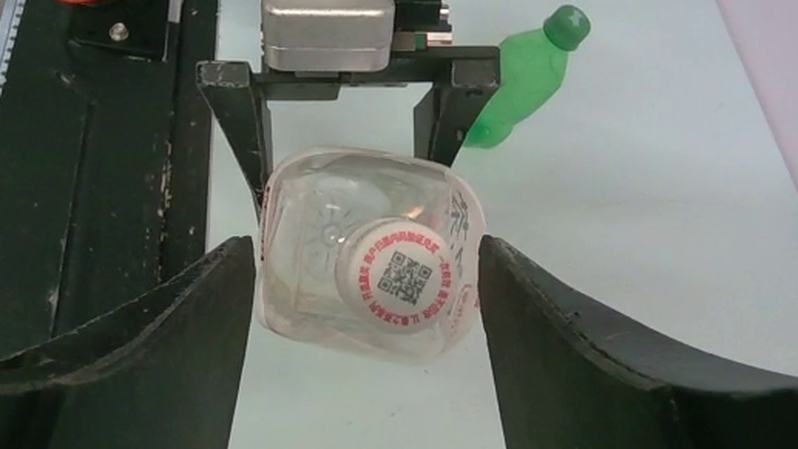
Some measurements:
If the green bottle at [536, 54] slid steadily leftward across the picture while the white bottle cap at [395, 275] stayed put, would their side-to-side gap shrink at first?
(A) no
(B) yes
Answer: (B) yes
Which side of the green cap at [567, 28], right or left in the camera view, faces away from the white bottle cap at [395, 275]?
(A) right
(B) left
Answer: (A) right
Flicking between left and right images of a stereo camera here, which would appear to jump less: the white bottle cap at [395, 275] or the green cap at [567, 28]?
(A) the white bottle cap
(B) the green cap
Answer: (B) the green cap
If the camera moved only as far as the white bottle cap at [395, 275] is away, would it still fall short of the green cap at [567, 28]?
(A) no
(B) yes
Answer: (B) yes
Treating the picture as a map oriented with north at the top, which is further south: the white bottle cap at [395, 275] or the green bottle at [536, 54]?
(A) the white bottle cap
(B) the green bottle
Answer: (A) the white bottle cap
